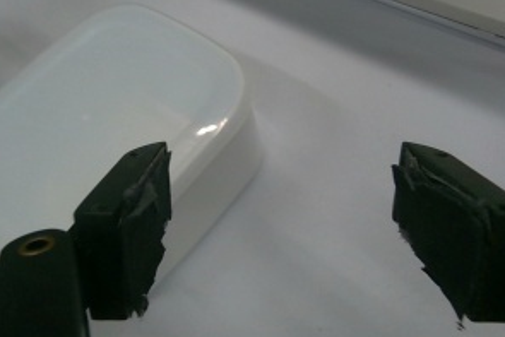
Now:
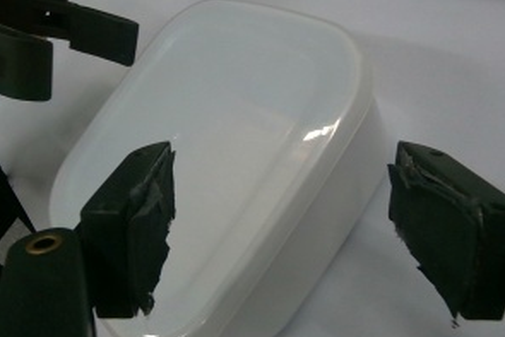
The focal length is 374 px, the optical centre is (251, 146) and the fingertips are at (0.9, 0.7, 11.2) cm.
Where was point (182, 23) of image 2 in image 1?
[102, 18]
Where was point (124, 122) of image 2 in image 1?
[29, 100]
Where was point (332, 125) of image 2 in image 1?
[218, 125]
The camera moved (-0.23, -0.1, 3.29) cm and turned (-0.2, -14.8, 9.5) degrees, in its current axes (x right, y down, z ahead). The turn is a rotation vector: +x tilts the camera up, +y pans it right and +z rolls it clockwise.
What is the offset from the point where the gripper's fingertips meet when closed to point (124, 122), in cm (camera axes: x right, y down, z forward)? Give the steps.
In image 1: (29, 100)
Lens distortion: small
Corrected for the turn = (29, 100) rotated by (0.2, 14.8, -9.5) degrees = (140, 130)
Parallax in x = 140 − 124 = 16 px
Pixels from centre = 140 − 251 = -111 px
Depth = (focal length × move right − pixels from centre × move ahead) ÷ parallax = (374 × (-0.23) − (-111) × 3.29) ÷ 16 = (-86.02 − (-365.19)) ÷ 16 = 279.17 ÷ 16 = 17.4 cm
Right of the camera = (x − centre x) × depth ÷ focal length = (124 − 251) × 17.4 ÷ 374 = -5.9 cm
Down from the camera = (y − centre y) × depth ÷ focal length = (122 − 146) × 17.4 ÷ 374 = -1.1 cm
From the fingertips = (right, down, depth) − fingertips = (-5.9, -1.1, 17.4) − (0.9, 0.7, 11.2) = (-6.8, -1.8, 6.2) cm
If I closed now, would that point be between the fingertips? no
